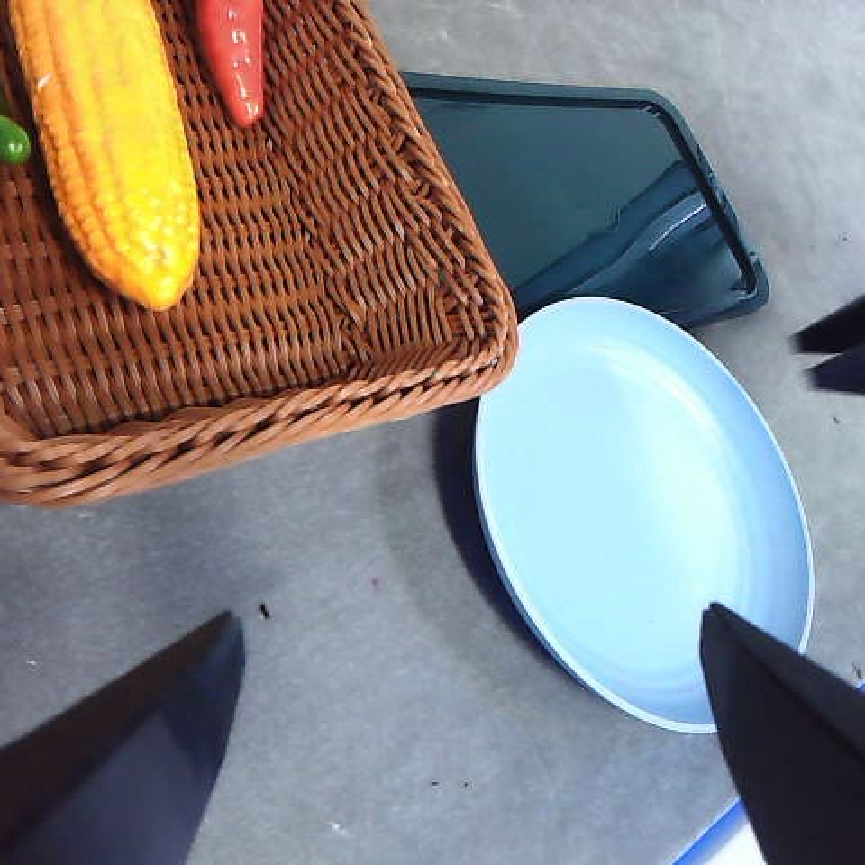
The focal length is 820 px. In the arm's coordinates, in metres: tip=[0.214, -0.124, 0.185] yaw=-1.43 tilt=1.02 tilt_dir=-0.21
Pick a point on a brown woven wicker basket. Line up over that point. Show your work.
Brown woven wicker basket: pixel (334, 388)
Where the gripper would land: (210, 797)
Gap right in the picture ≈ 0.002 m
Gap up in the picture ≈ 0.107 m
Picture right, in the arm's axes = (cos(yaw), sin(yaw)) = (cos(-1.43), sin(-1.43)) = (0.140, -0.990)
Picture up, in the arm's axes = (-sin(yaw), cos(yaw)) = (0.990, 0.140)
Move = gap right · picture right + gap up · picture up = 0.002 · (0.140, -0.990) + 0.107 · (0.990, 0.140) = (0.106, 0.013) m
New position = tip + move = (0.214, -0.124) + (0.106, 0.013) = (0.320, -0.111) m
Distance to move = √(0.106² + 0.013²) = 0.107 m
Already lined up (within 0.02 m)? 0.107 ≥ 0.02, so no
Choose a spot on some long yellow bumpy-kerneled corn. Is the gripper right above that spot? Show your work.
Long yellow bumpy-kerneled corn: pixel (107, 143)
Where the gripper would land: (210, 797)
Gap right in the picture ≈ -0.078 m
Gap up in the picture ≈ 0.172 m
Picture right, in the arm's axes = (cos(yaw), sin(yaw)) = (cos(-1.43), sin(-1.43)) = (0.140, -0.990)
Picture up, in the arm's axes = (-sin(yaw), cos(yaw)) = (0.990, 0.140)
Move = gap right · picture right + gap up · picture up = -0.078 · (0.140, -0.990) + 0.172 · (0.990, 0.140) = (0.159, 0.101) m
New position = tip + move = (0.214, -0.124) + (0.159, 0.101) = (0.373, -0.023) m
Distance to move = √(0.159² + 0.101²) = 0.188 m
Lined up (within 0.02 m)? 0.188 ≥ 0.02, so no
